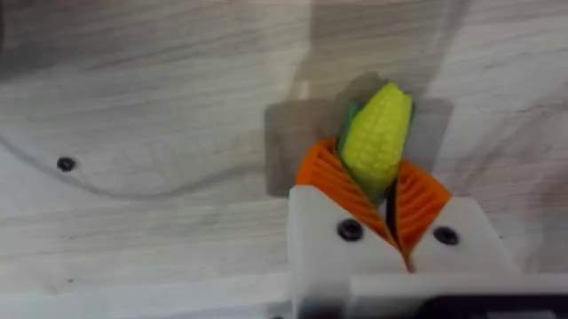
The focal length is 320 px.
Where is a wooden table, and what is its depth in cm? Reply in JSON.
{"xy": [161, 106], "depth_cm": 18.0}
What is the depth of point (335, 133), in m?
0.193
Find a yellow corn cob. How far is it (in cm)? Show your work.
Location: (379, 139)
Opposite edges: (348, 127), (402, 152)
Span in the image = √((402 − 348)² + (152 − 127)²) = 60 px
True span ≈ 3.2 cm
Distance from the camera = focal length × true span / span in the image = 320 × 3.2 / 60 = 17.1 cm
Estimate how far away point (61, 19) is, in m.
0.156
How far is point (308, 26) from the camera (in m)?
0.162
